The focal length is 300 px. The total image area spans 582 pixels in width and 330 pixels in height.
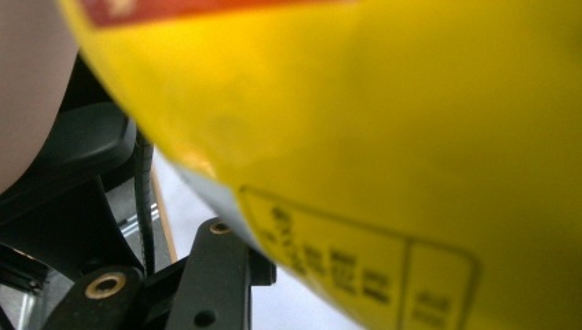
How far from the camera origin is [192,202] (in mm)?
252

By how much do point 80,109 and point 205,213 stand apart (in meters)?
0.14

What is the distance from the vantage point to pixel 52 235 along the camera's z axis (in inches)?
10.04

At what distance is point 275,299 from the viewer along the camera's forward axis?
177mm

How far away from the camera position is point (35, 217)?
239 mm

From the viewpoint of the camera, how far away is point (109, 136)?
8.60 inches

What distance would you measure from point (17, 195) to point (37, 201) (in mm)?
12

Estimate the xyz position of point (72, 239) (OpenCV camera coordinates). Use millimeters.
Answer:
(-196, 68, 266)

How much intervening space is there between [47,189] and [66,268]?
12.0cm

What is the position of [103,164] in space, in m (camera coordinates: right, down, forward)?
(-0.135, 0.000, 0.215)

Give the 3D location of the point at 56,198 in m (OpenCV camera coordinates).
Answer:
(-0.188, 0.027, 0.239)

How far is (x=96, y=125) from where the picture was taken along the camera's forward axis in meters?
0.23

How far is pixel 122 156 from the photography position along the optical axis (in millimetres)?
218

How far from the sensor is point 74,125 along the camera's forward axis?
23.1cm

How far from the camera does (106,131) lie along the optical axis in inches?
8.82

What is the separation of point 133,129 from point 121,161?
0.088 feet
